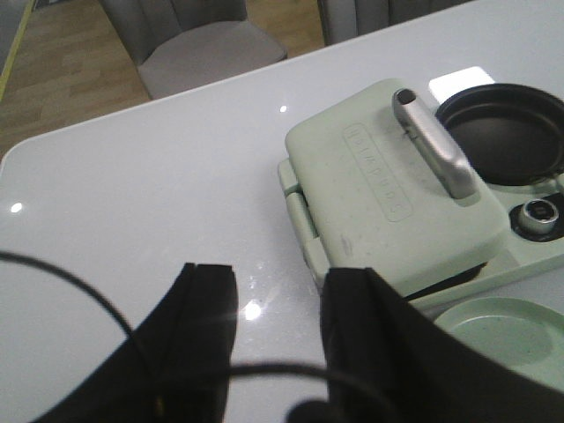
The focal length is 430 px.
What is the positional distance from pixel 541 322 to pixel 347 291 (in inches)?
17.02

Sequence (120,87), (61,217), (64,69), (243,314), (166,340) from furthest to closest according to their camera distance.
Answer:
(64,69), (120,87), (61,217), (243,314), (166,340)

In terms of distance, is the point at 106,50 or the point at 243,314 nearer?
the point at 243,314

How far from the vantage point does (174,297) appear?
93 millimetres

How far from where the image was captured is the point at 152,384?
70mm

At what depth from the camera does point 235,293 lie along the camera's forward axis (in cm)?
10.7

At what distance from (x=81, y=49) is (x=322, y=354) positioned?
2.735 metres

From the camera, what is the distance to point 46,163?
0.756 meters

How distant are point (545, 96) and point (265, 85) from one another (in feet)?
1.465

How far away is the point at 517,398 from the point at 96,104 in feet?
8.033

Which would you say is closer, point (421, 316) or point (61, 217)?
point (421, 316)

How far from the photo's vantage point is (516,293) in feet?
1.546

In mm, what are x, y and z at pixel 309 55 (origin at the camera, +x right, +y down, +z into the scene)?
(52, -265, 839)

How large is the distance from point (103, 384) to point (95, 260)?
582mm

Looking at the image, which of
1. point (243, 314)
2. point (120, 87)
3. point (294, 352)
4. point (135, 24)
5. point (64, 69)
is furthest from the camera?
point (64, 69)

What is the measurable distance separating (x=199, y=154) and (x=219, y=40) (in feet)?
3.129

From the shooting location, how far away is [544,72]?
0.699m

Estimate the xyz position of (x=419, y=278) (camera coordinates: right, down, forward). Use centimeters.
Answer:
(12.4, 7.9, 39.6)

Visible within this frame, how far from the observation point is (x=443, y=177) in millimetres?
426

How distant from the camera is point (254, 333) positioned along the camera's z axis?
19.39 inches

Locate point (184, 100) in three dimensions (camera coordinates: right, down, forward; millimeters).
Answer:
(-183, -170, 809)

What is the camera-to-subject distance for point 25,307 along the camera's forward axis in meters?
0.568

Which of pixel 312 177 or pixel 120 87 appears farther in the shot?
pixel 120 87
